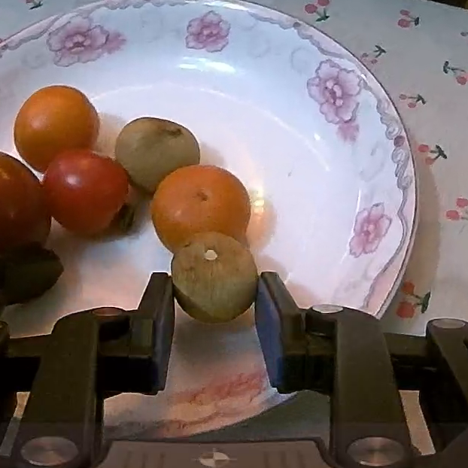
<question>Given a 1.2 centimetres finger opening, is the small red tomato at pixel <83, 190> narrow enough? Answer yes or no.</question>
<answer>No.</answer>
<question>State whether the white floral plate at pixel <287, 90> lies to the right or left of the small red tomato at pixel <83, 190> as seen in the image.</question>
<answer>right</answer>
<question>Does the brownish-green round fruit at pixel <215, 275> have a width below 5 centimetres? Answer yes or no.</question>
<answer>Yes.</answer>
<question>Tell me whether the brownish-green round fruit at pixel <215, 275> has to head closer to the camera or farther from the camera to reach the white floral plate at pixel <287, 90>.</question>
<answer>farther</answer>
